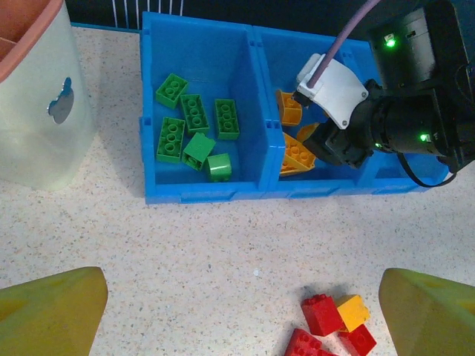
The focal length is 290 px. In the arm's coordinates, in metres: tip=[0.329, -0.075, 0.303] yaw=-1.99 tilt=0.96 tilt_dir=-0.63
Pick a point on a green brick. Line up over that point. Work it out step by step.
Green brick: pixel (171, 142)
Spot straight below the gripper: (173, 308)
Offset right in the picture ≈ -0.027 m
Offset up in the picture ≈ 0.213 m
Picture right, in the arm's axes = (cos(yaw), sin(yaw)) = (cos(-1.99), sin(-1.99)) = (-0.407, -0.913)
Picture up, in the arm's axes = (-sin(yaw), cos(yaw)) = (0.913, -0.407)
Move = offset right · picture right + offset up · picture up = -0.027 · (-0.407, -0.913) + 0.213 · (0.913, -0.407) = (0.205, -0.062) m
Goal = tip + move = (0.329, -0.075) + (0.205, -0.062) = (0.534, -0.137) m
Length of the move = √(0.205² + (-0.062)²) = 0.214 m
Lined up before moving (within 0.02 m)? 0.214 ≥ 0.02, so no
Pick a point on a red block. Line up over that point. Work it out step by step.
Red block: pixel (323, 319)
Spot straight below the gripper: (173, 308)
Offset right in the picture ≈ 0.183 m
Offset up in the picture ≈ -0.010 m
Picture right, in the arm's axes = (cos(yaw), sin(yaw)) = (cos(-1.99), sin(-1.99)) = (-0.407, -0.913)
Picture up, in the arm's axes = (-sin(yaw), cos(yaw)) = (0.913, -0.407)
Move = offset right · picture right + offset up · picture up = 0.183 · (-0.407, -0.913) + (-0.010) · (0.913, -0.407) = (-0.084, -0.163) m
Goal = tip + move = (0.329, -0.075) + (-0.084, -0.163) = (0.245, -0.238) m
Length of the move = √((-0.084)² + (-0.163)²) = 0.183 m
Lined up before moving (within 0.02 m)? 0.183 ≥ 0.02, so no
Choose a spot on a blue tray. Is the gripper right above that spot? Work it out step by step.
Blue tray: pixel (238, 62)
Spot straight below the gripper: (173, 308)
Offset right in the picture ≈ 0.058 m
Offset up in the picture ≈ 0.349 m
Picture right, in the arm's axes = (cos(yaw), sin(yaw)) = (cos(-1.99), sin(-1.99)) = (-0.407, -0.913)
Picture up, in the arm's axes = (-sin(yaw), cos(yaw)) = (0.913, -0.407)
Move = offset right · picture right + offset up · picture up = 0.058 · (-0.407, -0.913) + 0.349 · (0.913, -0.407) = (0.295, -0.195) m
Goal = tip + move = (0.329, -0.075) + (0.295, -0.195) = (0.624, -0.270) m
Length of the move = √(0.295² + (-0.195)²) = 0.354 m
Lined up (within 0.02 m)? 0.354 ≥ 0.02, so no
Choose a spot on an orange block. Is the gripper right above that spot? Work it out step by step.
Orange block: pixel (289, 107)
Spot straight below the gripper: (173, 308)
Offset right in the picture ≈ 0.152 m
Offset up in the picture ≈ 0.300 m
Picture right, in the arm's axes = (cos(yaw), sin(yaw)) = (cos(-1.99), sin(-1.99)) = (-0.407, -0.913)
Picture up, in the arm's axes = (-sin(yaw), cos(yaw)) = (0.913, -0.407)
Move = offset right · picture right + offset up · picture up = 0.152 · (-0.407, -0.913) + 0.300 · (0.913, -0.407) = (0.212, -0.261) m
Goal = tip + move = (0.329, -0.075) + (0.212, -0.261) = (0.541, -0.336) m
Length of the move = √(0.212² + (-0.261)²) = 0.336 m
Lined up (within 0.02 m)? 0.336 ≥ 0.02, so no
